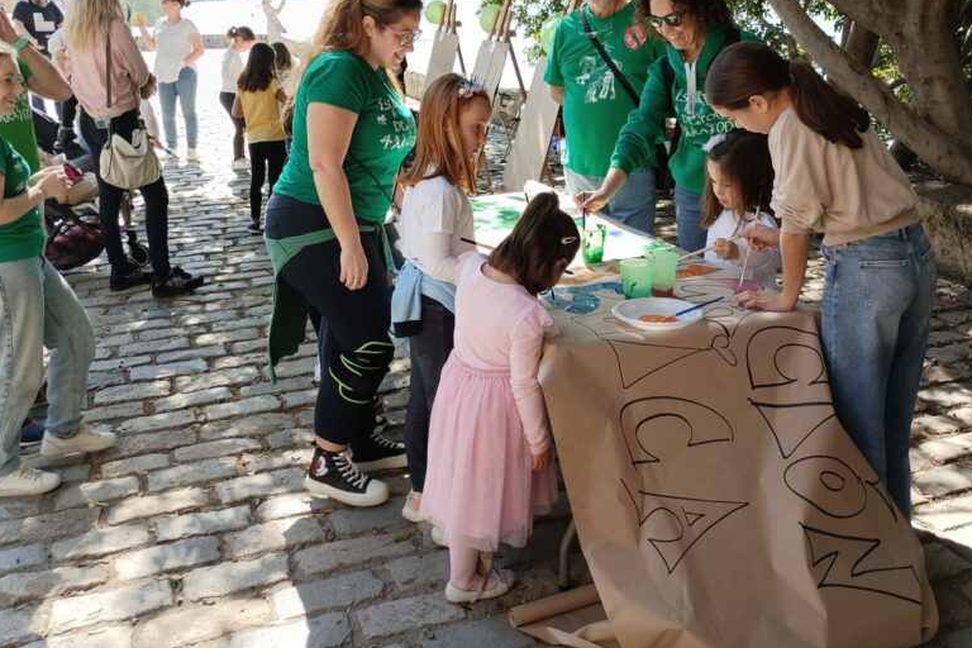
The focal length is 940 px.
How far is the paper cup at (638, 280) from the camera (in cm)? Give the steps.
Endpoints: (636, 257), (636, 298)
Real size ~ 12.9 cm
Size in pixels = 298 - 257 = 41 px
Distance from the camera = focal length * real size / size in pixels = 940 * 12.9 / 41 = 295.8 cm
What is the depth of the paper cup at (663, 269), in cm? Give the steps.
Endpoints: (663, 248), (663, 296)
Real size ~ 15.6 cm
Size in pixels = 296 - 248 = 48 px
Distance from the camera = focal length * real size / size in pixels = 940 * 15.6 / 48 = 305.5 cm
